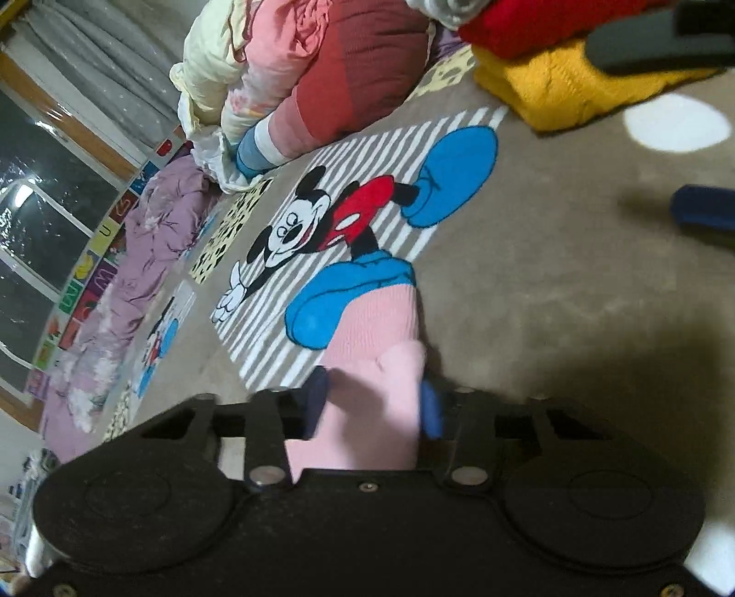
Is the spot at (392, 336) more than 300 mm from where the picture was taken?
Nope.
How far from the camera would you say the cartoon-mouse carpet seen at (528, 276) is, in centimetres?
It's 14.2 cm away.
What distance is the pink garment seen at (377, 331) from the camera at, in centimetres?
Roughly 16.4 cm.
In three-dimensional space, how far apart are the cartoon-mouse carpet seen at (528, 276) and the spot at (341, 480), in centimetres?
Roughly 12.0 cm.
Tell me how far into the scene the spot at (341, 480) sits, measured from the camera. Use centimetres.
The spot at (341, 480) sits about 6.1 cm away.
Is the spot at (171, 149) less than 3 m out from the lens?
Yep.
